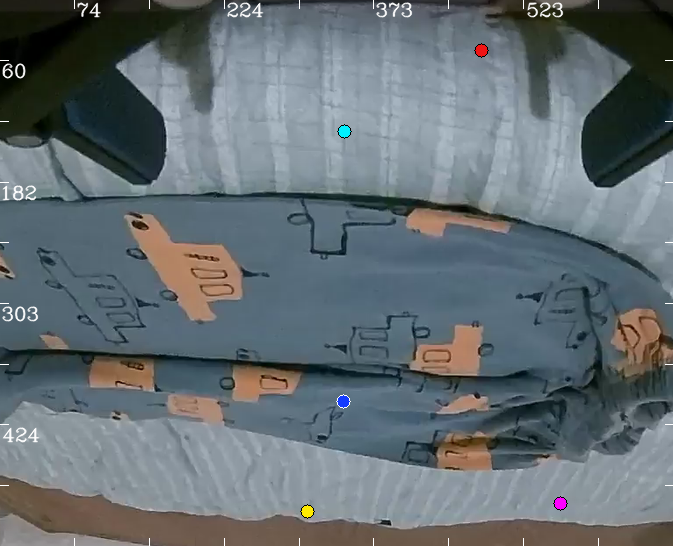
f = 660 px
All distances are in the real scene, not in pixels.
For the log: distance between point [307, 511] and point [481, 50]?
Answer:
about 24.6 inches
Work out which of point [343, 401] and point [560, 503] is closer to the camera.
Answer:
point [343, 401]
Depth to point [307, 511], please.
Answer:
about 27.9 inches
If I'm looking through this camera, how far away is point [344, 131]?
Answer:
about 7.8 inches
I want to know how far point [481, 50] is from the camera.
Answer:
about 7.4 inches
